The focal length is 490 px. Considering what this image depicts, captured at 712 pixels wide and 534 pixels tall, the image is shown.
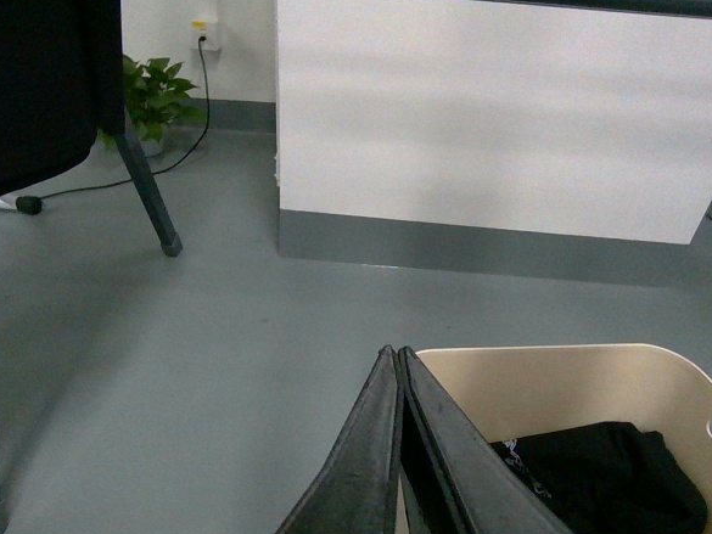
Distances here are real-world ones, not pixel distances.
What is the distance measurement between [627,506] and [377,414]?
0.646 meters

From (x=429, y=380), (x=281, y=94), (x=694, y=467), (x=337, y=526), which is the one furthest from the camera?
(x=281, y=94)

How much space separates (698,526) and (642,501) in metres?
0.054

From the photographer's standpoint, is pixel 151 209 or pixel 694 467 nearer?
pixel 694 467

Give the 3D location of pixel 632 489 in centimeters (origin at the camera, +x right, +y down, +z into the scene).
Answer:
(33.4, 26.9, 58.7)

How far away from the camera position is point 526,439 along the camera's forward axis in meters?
0.645

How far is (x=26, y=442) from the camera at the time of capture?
684mm

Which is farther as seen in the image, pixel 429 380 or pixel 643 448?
pixel 643 448

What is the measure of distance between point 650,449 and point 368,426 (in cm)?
66.3

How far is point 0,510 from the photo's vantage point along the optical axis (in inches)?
23.06

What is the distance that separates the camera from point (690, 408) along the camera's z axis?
1.885ft

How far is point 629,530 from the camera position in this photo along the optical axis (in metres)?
0.552

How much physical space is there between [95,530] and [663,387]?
726 mm

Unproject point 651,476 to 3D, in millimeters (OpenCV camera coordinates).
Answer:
(348, 246, 572)

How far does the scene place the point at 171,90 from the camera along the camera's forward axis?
146.6cm

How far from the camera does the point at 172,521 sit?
611 millimetres

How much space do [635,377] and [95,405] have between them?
77.8cm

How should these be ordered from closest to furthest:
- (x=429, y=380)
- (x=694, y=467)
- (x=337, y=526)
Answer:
(x=337, y=526)
(x=429, y=380)
(x=694, y=467)

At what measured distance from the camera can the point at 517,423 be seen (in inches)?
25.27

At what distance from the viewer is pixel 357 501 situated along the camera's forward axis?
0.198 feet

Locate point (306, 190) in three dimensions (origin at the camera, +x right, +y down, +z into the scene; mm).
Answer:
(-105, -161, 1020)

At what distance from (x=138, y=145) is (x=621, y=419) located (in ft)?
2.853
